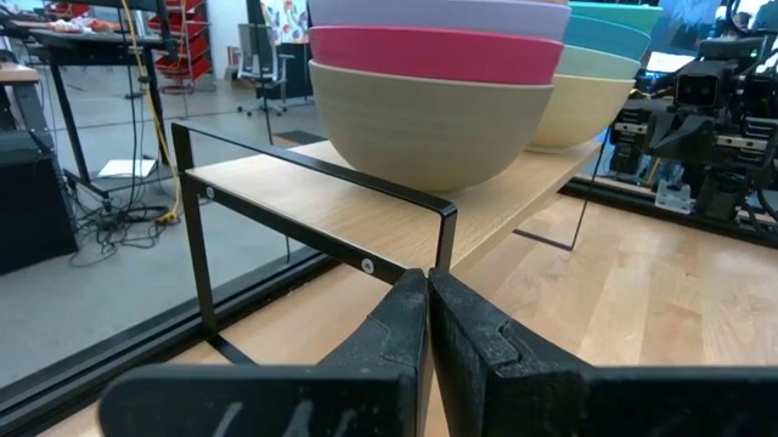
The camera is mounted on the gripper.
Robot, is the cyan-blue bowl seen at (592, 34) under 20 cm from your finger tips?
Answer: nope
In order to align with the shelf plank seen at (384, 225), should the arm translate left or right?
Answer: left
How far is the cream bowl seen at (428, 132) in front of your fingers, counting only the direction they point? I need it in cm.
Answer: roughly 10.7 cm
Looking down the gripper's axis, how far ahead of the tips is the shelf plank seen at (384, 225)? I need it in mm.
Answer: roughly 105 mm
